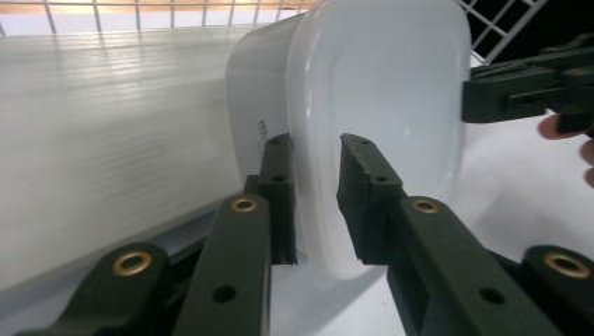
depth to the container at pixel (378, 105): 14.5cm
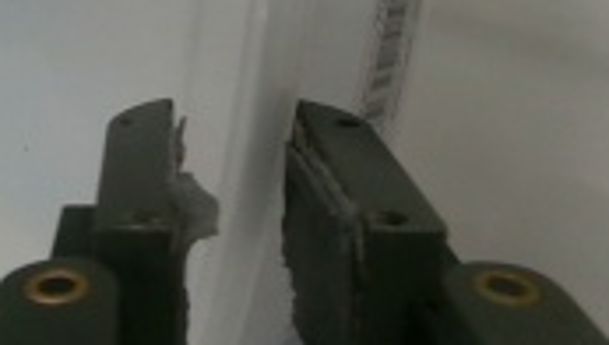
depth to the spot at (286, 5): 8.8cm
